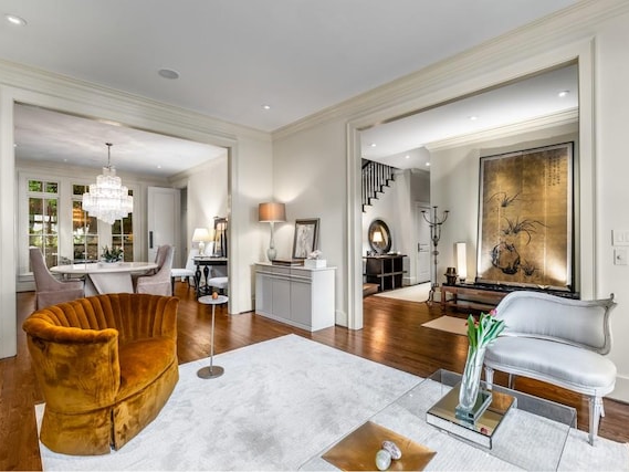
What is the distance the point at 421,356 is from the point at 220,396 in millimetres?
1978

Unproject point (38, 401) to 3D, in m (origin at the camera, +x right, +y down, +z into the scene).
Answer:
(-2.05, 1.24, 2.45)

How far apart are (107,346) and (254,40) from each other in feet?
8.84

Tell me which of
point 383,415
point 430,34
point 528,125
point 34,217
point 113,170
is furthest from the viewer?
point 34,217

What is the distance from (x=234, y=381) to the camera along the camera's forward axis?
270 cm

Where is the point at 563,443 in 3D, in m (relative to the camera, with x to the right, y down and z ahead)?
(1.16, 0.96, 1.46)

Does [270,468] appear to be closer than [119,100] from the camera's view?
Yes

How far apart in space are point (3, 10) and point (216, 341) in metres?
3.46

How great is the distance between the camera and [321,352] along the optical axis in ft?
11.1

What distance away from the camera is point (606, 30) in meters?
2.37

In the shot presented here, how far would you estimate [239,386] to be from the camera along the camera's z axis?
262 centimetres

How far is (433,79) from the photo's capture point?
3.36m

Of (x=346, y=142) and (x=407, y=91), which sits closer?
(x=407, y=91)

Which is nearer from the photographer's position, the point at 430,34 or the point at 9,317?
the point at 430,34

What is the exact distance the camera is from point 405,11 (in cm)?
254

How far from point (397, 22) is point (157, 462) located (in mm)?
3503

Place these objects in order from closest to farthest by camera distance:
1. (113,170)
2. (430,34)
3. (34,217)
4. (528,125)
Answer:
(430,34), (528,125), (113,170), (34,217)

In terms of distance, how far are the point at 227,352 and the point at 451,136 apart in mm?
5020

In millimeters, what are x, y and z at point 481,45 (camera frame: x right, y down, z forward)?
(1563, -1776, 2963)

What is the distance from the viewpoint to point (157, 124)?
4.30m

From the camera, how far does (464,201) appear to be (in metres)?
5.68

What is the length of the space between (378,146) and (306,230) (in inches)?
99.5

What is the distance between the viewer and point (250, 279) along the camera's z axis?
17.3ft
